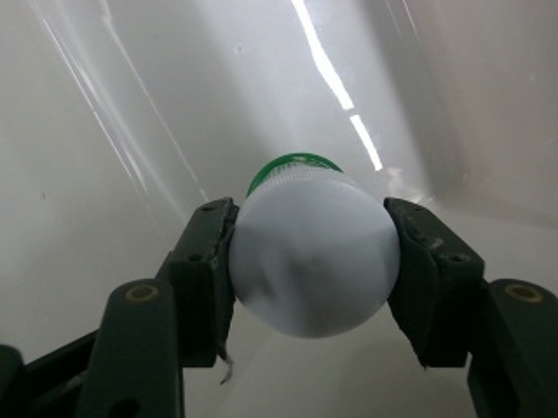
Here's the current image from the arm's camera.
(1) In this picture, how far from the camera is pixel (330, 232)? Roughly is fine. Tell me briefly.
Solution: 3 in.
(2) In this picture, how far from the camera is pixel (480, 310)? Roughly is fine. Tell me briefly.
Solution: 3 in.
(3) In this picture, how far from the camera is pixel (367, 161)? Roughly is fine. Tell me briefly.
Solution: 7 in.
(4) In this picture, how far from the camera is pixel (339, 237)? Roughly is fine. Tell me briefly.
Solution: 3 in.
(5) In this picture, how far from the camera is pixel (321, 70)? Roughly is fine. Tell me briefly.
Solution: 7 in.
